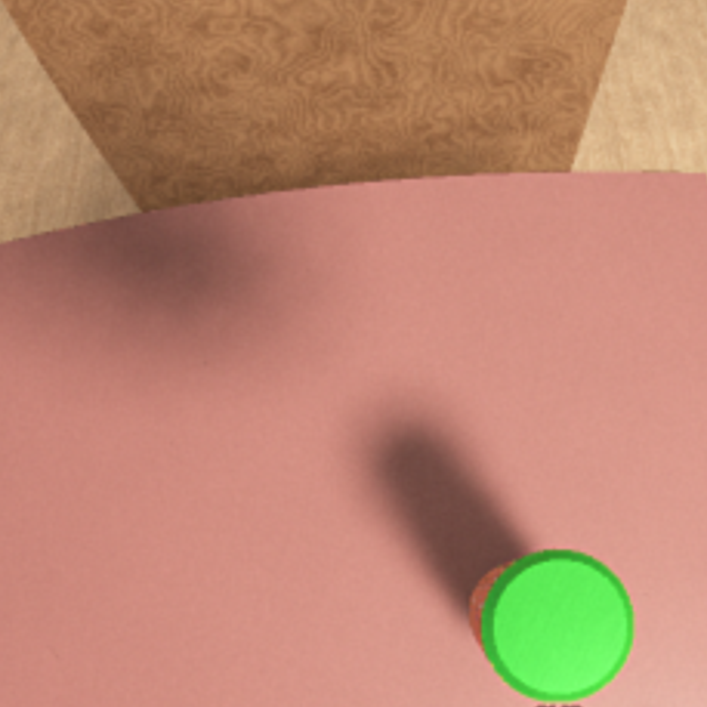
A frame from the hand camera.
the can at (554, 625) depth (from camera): 8.2 inches
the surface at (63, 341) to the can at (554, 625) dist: 13.3 inches
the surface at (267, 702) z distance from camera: 13.2 inches
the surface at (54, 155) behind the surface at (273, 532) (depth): 48.8 inches
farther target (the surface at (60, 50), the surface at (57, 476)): the surface at (60, 50)
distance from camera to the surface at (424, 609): 13.4 inches
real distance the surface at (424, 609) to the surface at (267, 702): 3.9 inches
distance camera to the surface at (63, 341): 16.5 inches
